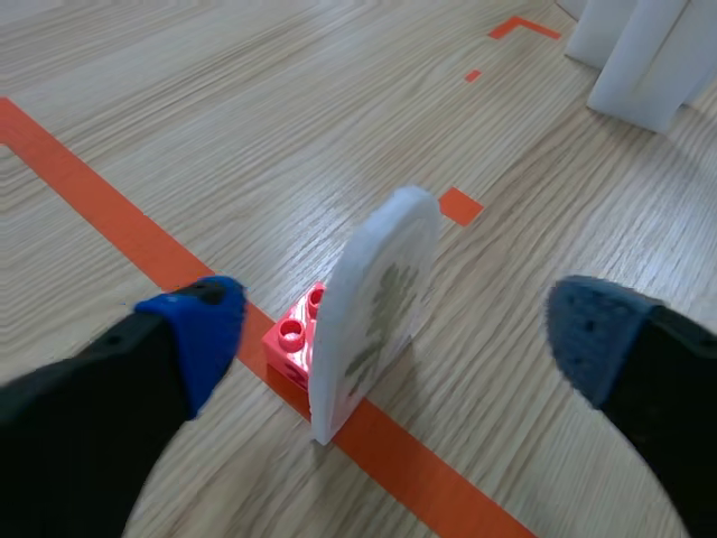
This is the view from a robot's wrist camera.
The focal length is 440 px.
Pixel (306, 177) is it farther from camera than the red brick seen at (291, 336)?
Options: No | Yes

Yes

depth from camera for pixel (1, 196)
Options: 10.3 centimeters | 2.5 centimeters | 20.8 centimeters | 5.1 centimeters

20.8 centimeters

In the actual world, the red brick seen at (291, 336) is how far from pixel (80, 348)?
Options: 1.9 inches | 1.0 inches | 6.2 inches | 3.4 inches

3.4 inches

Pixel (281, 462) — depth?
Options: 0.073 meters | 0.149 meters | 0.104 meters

0.149 meters

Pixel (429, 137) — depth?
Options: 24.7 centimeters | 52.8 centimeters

24.7 centimeters

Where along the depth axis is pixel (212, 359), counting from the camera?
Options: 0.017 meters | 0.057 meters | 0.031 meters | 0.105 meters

0.105 meters

